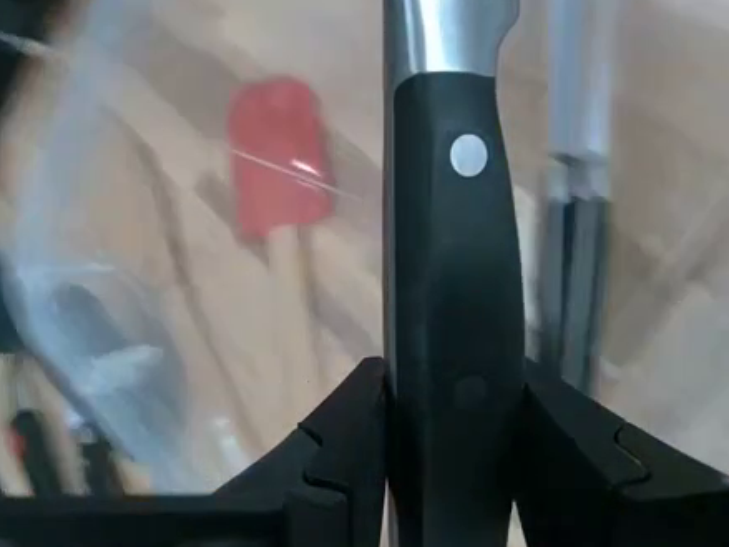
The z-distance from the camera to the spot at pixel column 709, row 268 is 198 millimeters.
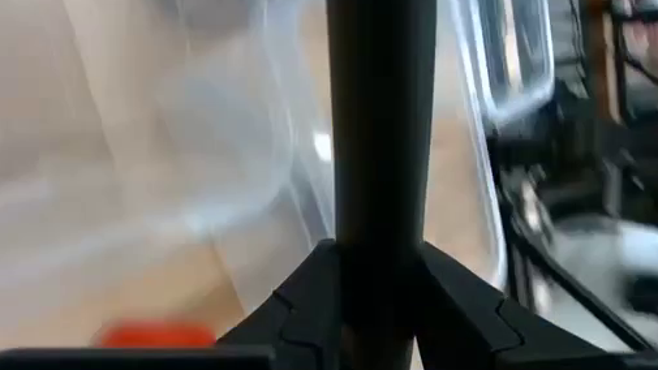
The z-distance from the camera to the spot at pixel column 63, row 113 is 266 millimeters.
